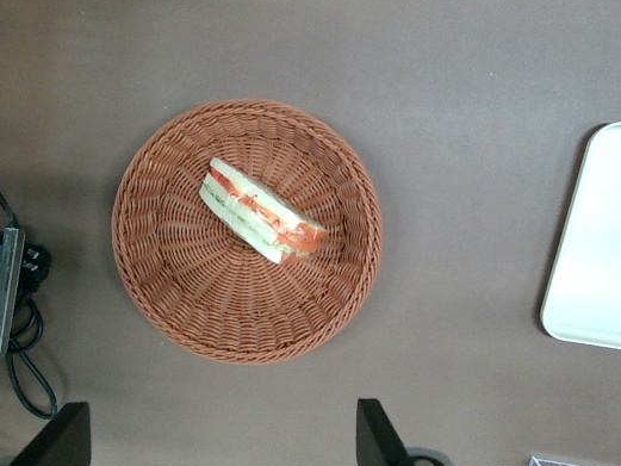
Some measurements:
The camera is separated from the round reddish-brown wicker basket at (x=162, y=285) by 53 centimeters.
Compared with the sandwich at (x=259, y=210), point (x=250, y=402) is farther from the lens by 14 centimeters.
Relative to the camera, the cream tray at (x=620, y=250) sits at a depth of 57 centimeters.
The distance from the camera to point (x=67, y=217) comes out to 54 centimeters.
